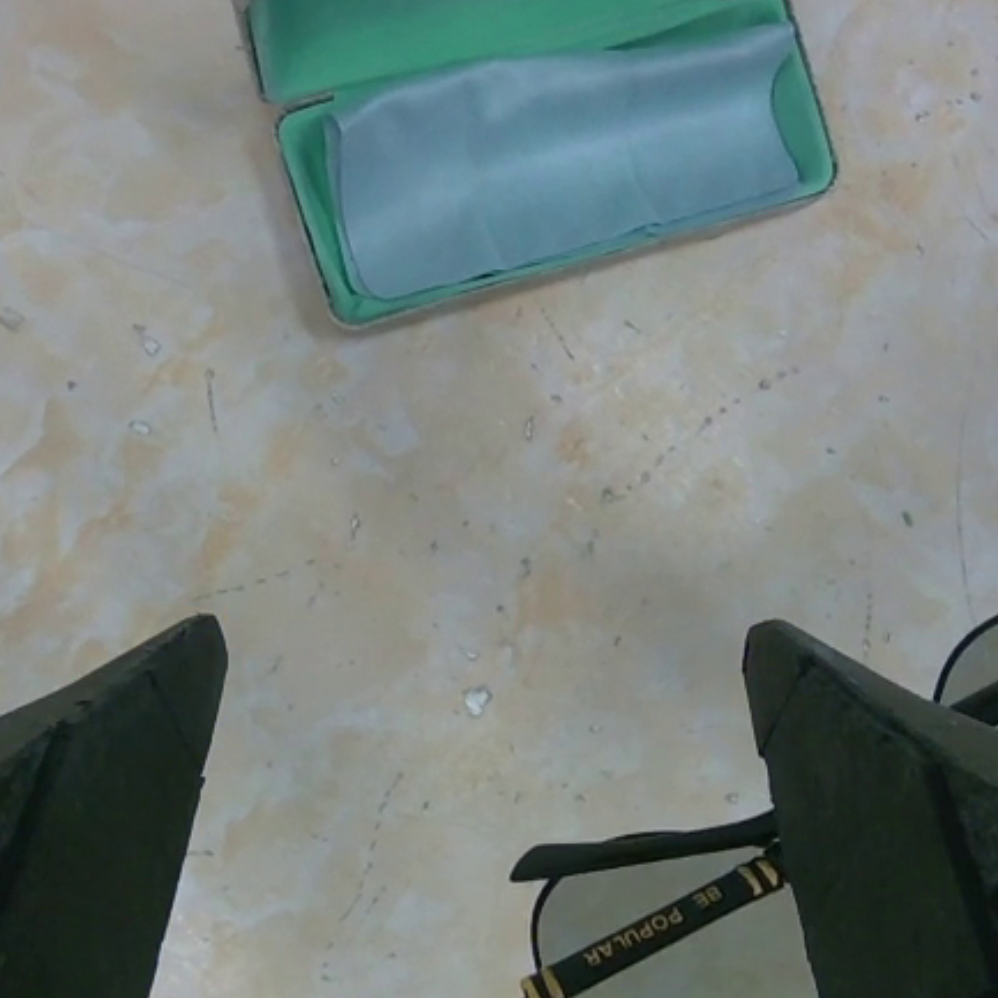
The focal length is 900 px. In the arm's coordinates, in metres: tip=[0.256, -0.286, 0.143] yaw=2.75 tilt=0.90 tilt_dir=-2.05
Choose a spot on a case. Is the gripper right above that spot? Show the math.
Case: pixel (337, 42)
Spot straight below the gripper: (445, 601)
Offset right in the picture ≈ -0.030 m
Offset up in the picture ≈ 0.147 m
Picture right, in the arm's axes = (cos(yaw), sin(yaw)) = (cos(2.75), sin(2.75)) = (-0.924, 0.382)
Picture up, in the arm's axes = (-sin(yaw), cos(yaw)) = (-0.382, -0.924)
Move = offset right × picture right + offset up × picture up = -0.030 × (-0.924, 0.382) + 0.147 × (-0.382, -0.924) = (-0.028, -0.147) m
Goal = tip + move = (0.256, -0.286) + (-0.028, -0.147) = (0.228, -0.433) m
Length of the move = √((-0.028)² + (-0.147)²) = 0.150 m
Lined up (within 0.02 m)? 0.150 ≥ 0.02, so no
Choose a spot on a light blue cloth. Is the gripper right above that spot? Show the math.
Light blue cloth: pixel (501, 164)
Spot straight below the gripper: (445, 601)
Offset right in the picture ≈ 0.016 m
Offset up in the picture ≈ 0.130 m
Picture right, in the arm's axes = (cos(yaw), sin(yaw)) = (cos(2.75), sin(2.75)) = (-0.924, 0.382)
Picture up, in the arm's axes = (-sin(yaw), cos(yaw)) = (-0.382, -0.924)
Move = offset right × picture right + offset up × picture up = 0.016 × (-0.924, 0.382) + 0.130 × (-0.382, -0.924) = (-0.064, -0.114) m
Goal = tip + move = (0.256, -0.286) + (-0.064, -0.114) = (0.192, -0.400) m
Length of the move = √((-0.064)² + (-0.114)²) = 0.131 m
Lined up (within 0.02 m)? 0.131 ≥ 0.02, so no
